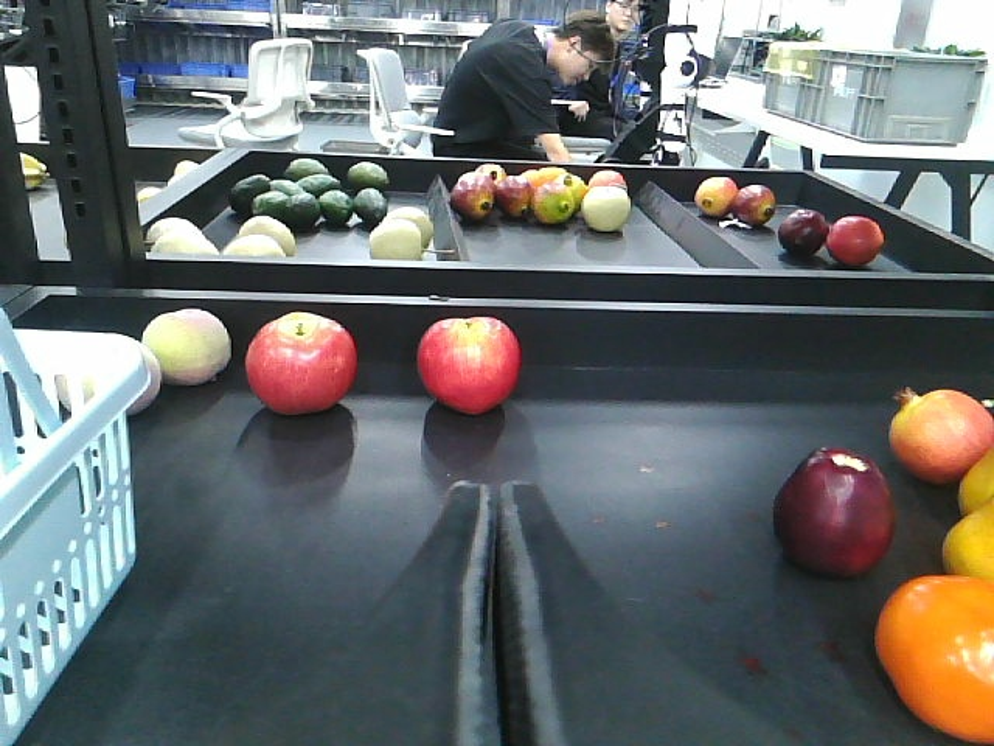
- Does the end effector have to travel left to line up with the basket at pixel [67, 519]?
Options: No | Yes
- Yes
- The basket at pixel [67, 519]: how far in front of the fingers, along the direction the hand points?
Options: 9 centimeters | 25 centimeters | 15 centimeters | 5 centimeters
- 25 centimeters
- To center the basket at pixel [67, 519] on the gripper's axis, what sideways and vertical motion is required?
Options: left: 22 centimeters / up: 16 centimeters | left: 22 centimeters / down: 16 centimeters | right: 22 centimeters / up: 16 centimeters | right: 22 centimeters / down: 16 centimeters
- left: 22 centimeters / down: 16 centimeters
